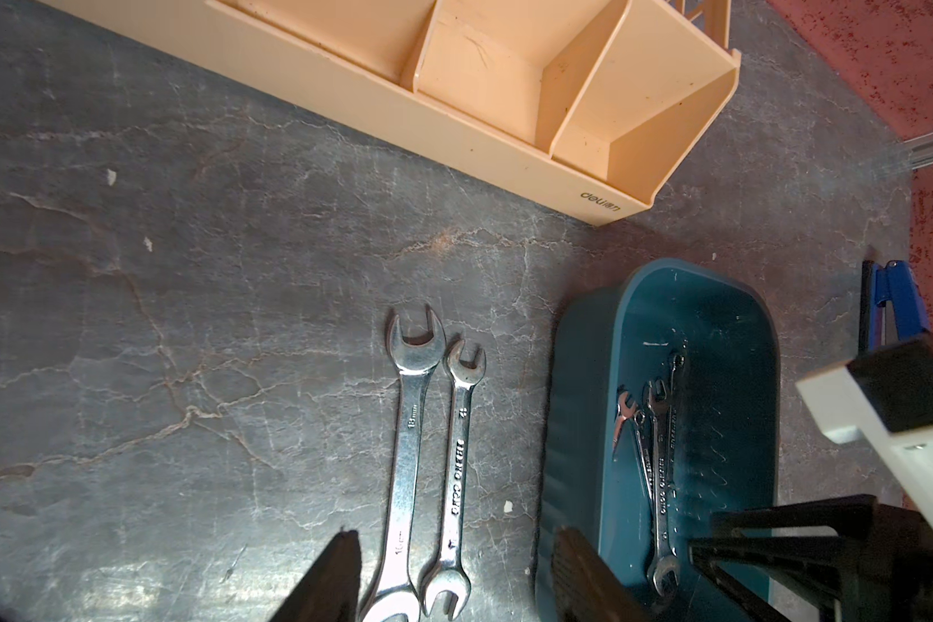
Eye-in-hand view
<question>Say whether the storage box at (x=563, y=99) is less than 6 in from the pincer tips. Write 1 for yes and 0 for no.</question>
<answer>0</answer>
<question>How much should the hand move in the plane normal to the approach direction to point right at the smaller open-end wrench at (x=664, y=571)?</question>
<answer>6.3 in right, 7.6 in down</answer>
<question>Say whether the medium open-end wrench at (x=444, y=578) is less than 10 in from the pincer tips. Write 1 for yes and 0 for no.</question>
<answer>1</answer>
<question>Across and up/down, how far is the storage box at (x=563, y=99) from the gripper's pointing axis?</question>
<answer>2.3 in right, 4.0 in up</answer>
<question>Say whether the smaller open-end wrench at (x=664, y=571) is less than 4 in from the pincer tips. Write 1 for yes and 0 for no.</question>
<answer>0</answer>
